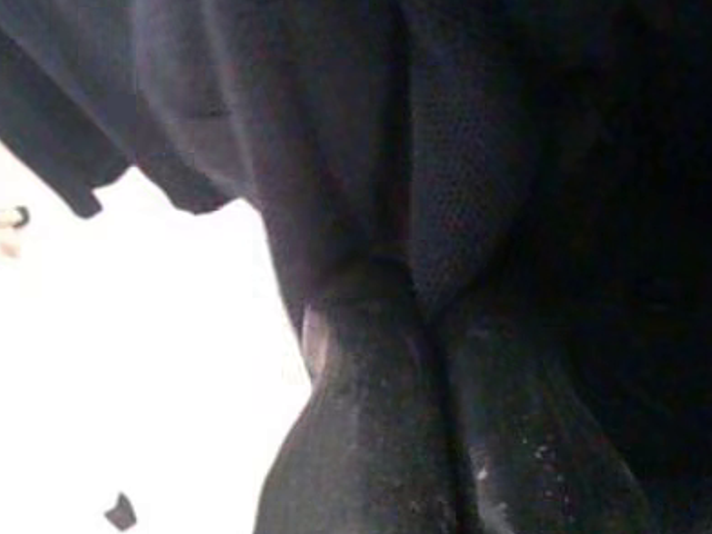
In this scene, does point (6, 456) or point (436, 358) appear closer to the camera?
point (436, 358)

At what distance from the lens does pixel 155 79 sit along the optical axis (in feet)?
0.394

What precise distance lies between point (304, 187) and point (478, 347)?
32mm

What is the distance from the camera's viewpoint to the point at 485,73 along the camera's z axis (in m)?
0.075

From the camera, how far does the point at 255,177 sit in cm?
9.4

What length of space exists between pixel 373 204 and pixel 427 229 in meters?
0.013

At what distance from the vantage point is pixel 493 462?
0.060 m

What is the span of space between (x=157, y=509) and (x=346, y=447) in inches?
31.22

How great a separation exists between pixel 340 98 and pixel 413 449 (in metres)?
0.042

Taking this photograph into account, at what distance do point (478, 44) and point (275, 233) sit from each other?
0.121 feet

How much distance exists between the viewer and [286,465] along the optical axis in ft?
0.203

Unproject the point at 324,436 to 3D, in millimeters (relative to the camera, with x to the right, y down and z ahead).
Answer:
(-3, 15, 62)

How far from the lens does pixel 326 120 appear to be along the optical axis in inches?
3.38

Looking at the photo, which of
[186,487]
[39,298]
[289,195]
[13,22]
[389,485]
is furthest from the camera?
[39,298]

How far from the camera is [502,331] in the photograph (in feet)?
0.241

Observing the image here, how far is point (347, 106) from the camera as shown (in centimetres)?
8.4

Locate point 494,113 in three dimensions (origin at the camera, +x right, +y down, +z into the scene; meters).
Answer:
(0.015, -0.016, 0.076)

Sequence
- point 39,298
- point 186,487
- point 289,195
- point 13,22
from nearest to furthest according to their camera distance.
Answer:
point 289,195, point 13,22, point 186,487, point 39,298

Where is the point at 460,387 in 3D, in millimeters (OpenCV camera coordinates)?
(10, 11, 68)

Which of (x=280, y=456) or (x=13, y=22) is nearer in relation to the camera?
(x=280, y=456)

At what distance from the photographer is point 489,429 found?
0.062 m

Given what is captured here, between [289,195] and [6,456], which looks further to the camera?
[6,456]

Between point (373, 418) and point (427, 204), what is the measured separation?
2.8 cm
